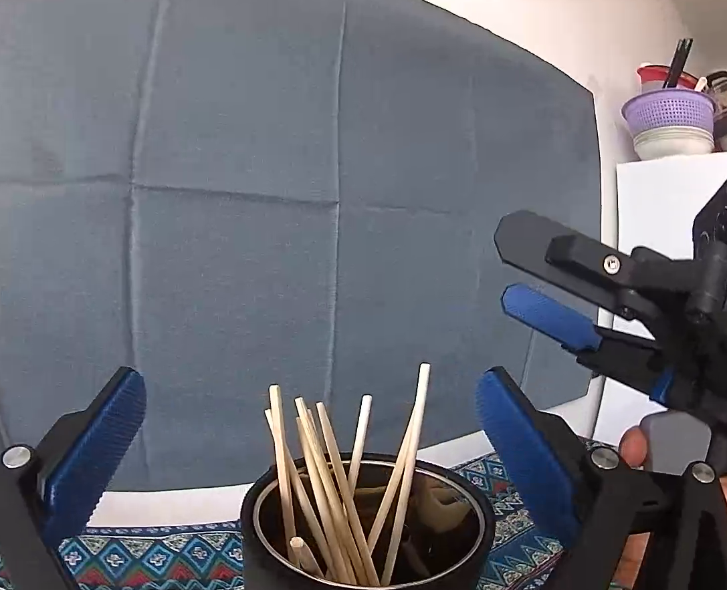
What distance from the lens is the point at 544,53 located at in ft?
1.956

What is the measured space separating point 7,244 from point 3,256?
11 millimetres

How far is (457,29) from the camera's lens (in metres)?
0.485

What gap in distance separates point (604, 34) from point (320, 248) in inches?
36.30

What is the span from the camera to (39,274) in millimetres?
278

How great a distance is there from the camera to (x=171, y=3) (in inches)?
11.85

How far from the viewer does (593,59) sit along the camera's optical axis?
69.7 cm

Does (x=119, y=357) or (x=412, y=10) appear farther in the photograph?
(x=412, y=10)

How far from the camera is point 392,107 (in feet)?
1.450

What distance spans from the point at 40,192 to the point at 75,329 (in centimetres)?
12.8

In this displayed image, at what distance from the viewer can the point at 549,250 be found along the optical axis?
0.120 m

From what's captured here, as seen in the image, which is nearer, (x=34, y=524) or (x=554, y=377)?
(x=34, y=524)

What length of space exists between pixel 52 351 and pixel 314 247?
0.275 m

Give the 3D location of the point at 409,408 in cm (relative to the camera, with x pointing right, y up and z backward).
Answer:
(5.9, -14.2, -50.1)

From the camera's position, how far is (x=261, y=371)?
1.297 feet

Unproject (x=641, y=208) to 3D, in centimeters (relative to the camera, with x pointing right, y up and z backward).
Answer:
(58.0, 15.8, -69.6)

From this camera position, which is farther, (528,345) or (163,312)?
(528,345)
